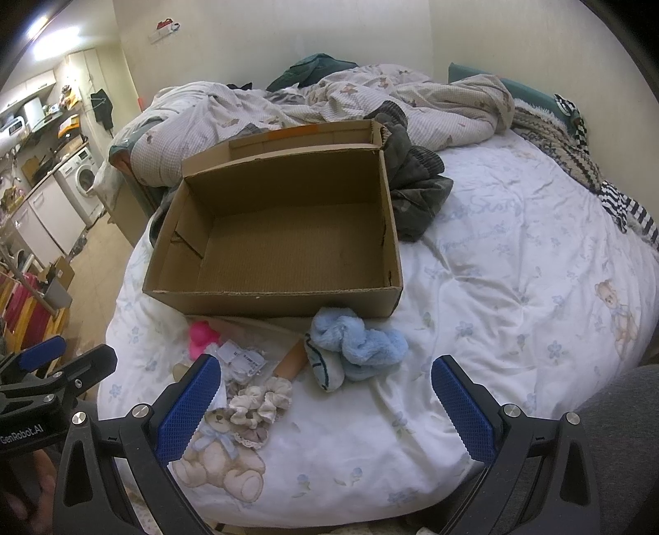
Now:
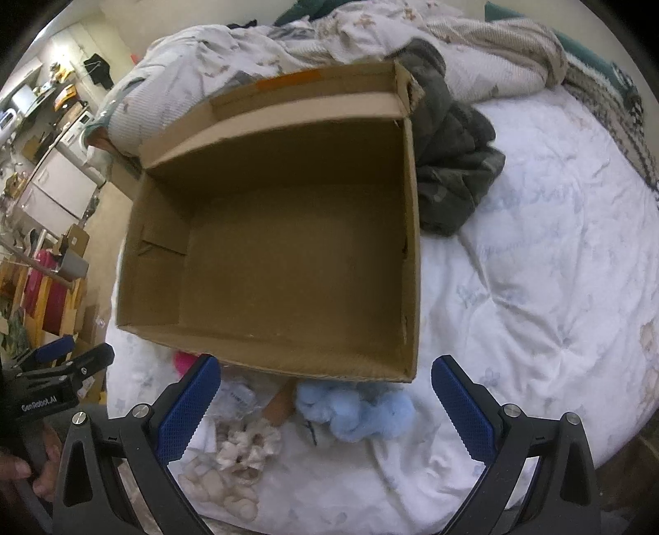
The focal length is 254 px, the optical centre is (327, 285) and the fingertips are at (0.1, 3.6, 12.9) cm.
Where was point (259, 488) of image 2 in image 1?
[266, 454]
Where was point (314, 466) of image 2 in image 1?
[324, 421]
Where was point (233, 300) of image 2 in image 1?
[246, 288]
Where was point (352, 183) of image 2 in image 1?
[341, 204]
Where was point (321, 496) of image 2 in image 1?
[333, 452]
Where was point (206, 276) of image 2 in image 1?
[222, 272]
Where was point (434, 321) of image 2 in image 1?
[411, 291]
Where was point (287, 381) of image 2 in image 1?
[295, 343]
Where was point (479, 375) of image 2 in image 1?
[455, 326]
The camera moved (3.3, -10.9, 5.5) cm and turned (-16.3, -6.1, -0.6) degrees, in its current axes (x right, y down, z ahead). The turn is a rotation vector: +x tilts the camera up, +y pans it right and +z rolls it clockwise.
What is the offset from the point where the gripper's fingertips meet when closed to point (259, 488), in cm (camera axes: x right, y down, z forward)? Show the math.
Same point in image 1: (266, 454)
Lens distortion: too large to triangulate
Depth ≈ 19.3 cm
Right of the camera ≈ -7.1 cm
Down from the camera ≈ 21.1 cm
Offset = (right, down, depth) - fingertips = (-7.1, 21.1, 19.3) - (0.1, 3.6, 12.9) = (-7.2, 17.5, 6.4) cm
Would closing now pinch that exact spot? no
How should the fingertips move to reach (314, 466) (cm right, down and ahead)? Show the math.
Same point in image 1: (324, 421)
Lens distortion: too large to triangulate
Depth ≈ 19.7 cm
Right of the camera ≈ -1.3 cm
Down from the camera ≈ 17.3 cm
Offset = (right, down, depth) - fingertips = (-1.3, 17.3, 19.7) - (0.1, 3.6, 12.9) = (-1.4, 13.7, 6.8) cm
Would closing now pinch that exact spot? no
